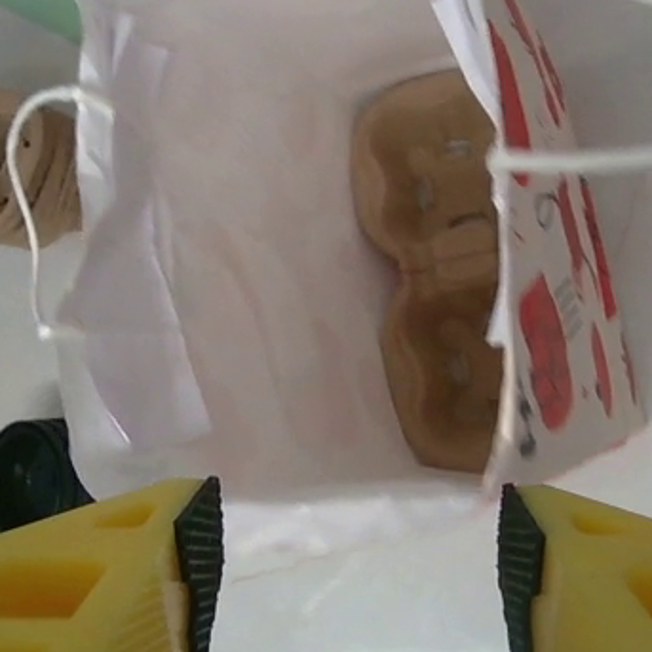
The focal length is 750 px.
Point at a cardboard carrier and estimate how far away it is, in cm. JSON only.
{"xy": [440, 267], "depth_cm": 39.8}
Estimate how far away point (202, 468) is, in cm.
24.0
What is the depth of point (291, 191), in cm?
36.0
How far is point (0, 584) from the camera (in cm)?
6.8
